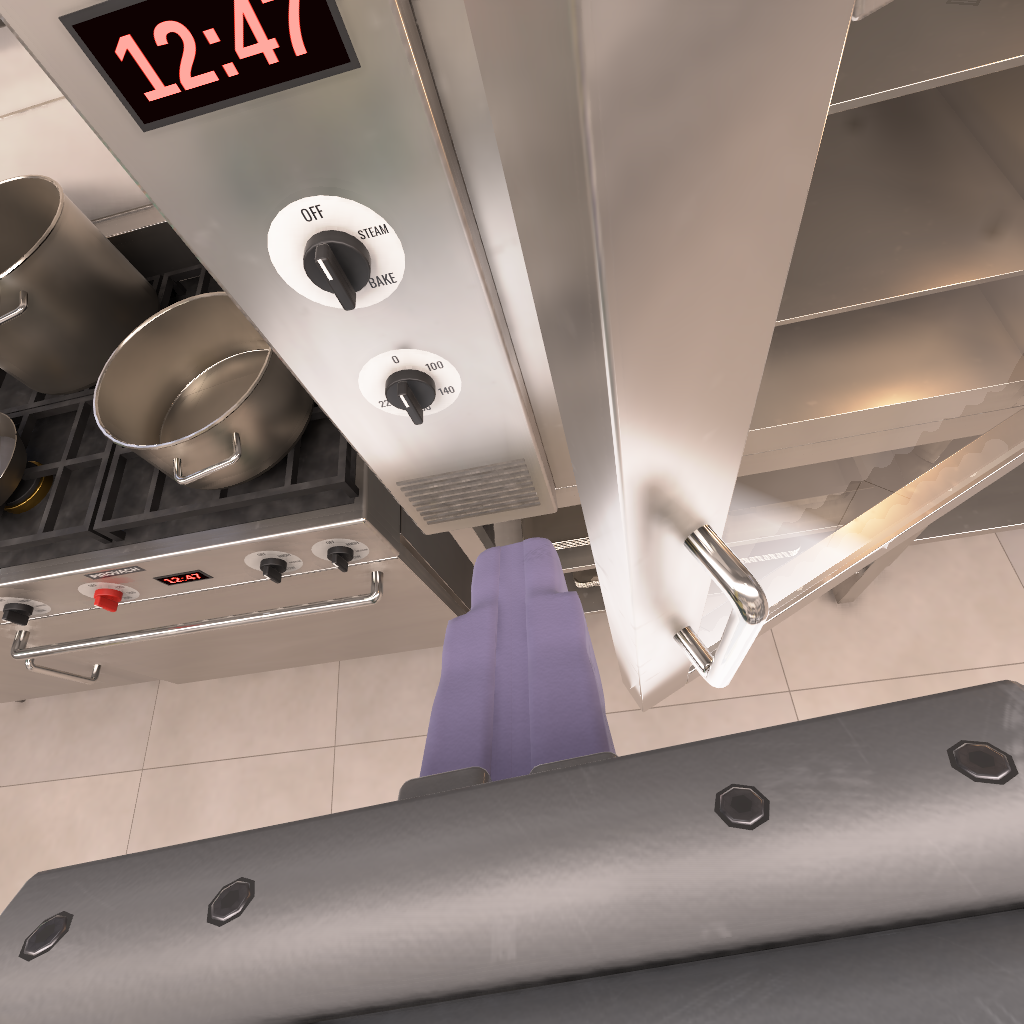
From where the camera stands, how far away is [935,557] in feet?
4.98

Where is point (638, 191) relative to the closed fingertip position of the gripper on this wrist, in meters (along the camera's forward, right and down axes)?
(-0.036, 0.022, -0.079)

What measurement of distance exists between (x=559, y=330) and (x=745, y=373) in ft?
0.22

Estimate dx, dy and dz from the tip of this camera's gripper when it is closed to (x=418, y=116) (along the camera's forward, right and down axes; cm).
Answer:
(20.6, -5.9, -25.6)

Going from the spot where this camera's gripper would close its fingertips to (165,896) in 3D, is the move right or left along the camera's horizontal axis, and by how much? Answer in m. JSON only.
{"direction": "left", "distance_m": 0.039}

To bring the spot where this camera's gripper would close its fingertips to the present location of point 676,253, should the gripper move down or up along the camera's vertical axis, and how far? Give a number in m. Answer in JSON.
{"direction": "up", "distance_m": 0.075}

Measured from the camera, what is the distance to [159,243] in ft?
3.92

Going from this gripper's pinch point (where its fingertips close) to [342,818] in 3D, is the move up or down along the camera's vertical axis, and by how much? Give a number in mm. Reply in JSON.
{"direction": "down", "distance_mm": 17}

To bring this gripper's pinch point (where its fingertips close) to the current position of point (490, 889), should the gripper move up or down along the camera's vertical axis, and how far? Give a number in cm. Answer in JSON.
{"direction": "down", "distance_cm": 1.7}

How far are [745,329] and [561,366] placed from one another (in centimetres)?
5.6

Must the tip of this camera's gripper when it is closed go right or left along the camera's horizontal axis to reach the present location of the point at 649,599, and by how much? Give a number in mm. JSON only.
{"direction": "right", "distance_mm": 76}

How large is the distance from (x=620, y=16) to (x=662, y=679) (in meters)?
0.55

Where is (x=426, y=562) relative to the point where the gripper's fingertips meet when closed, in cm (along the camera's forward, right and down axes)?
(100.4, -17.0, 8.2)

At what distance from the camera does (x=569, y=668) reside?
3.82 inches

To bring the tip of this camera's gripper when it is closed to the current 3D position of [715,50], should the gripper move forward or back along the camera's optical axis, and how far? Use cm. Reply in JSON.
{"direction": "back", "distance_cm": 5.0}

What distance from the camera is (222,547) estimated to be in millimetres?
931

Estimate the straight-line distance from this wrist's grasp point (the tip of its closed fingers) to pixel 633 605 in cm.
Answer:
19.6

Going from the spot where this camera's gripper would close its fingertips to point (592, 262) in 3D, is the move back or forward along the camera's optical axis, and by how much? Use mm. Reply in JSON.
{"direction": "back", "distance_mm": 25}

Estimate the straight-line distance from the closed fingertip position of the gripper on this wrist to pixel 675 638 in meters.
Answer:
0.33

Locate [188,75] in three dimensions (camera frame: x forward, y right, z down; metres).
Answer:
(0.327, -0.179, -0.242)
